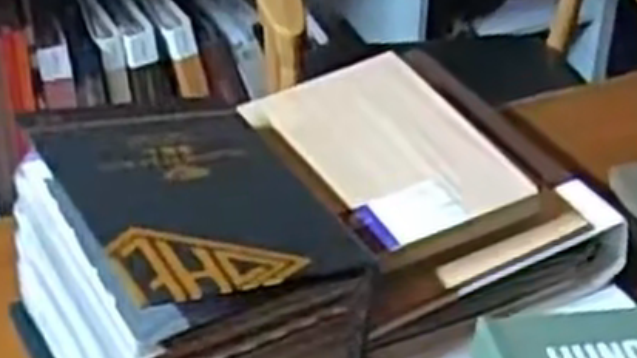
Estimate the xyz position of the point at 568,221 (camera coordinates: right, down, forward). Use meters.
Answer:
(0.188, 0.032, 0.908)

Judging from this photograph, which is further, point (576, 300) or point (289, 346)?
point (576, 300)

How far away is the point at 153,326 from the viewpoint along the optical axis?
72.9cm

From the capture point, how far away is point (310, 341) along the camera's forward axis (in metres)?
0.792

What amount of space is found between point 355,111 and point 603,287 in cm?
23.9

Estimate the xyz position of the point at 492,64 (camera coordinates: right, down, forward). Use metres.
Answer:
(0.306, -0.202, 2.126)

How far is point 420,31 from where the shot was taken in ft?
7.026

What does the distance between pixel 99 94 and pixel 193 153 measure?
124.9 centimetres

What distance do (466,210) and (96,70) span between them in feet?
4.241

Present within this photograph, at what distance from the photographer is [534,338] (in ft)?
2.518

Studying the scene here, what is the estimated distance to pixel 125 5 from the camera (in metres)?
2.068

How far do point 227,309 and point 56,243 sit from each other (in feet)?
0.470

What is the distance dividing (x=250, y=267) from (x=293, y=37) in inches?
30.15

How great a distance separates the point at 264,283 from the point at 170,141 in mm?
149

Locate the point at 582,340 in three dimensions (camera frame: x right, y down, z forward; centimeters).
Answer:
(17.0, 10.4, 77.6)

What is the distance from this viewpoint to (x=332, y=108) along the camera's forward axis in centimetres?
97.8

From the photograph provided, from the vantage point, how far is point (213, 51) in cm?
211.2

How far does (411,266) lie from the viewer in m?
0.818

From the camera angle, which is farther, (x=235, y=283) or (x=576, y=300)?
(x=576, y=300)

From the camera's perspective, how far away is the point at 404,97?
0.975 m
